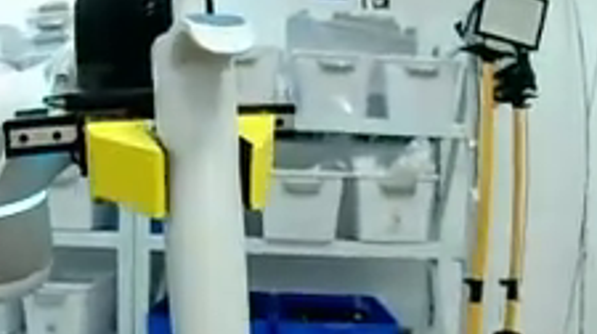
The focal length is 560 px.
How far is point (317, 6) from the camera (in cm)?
236.4
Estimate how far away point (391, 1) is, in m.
2.344
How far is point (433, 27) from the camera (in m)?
2.336
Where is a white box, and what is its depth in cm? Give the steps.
Position in the image: (303, 210)
Edge pixels: (301, 238), (305, 170)
Size in the image = sqrt((305 - 301)^2 + (238 - 170)^2) = 68 px
True size: about 22.6 cm
Distance from the camera = focal length * true size / size in the image = 560 * 22.6 / 68 = 186.1 cm
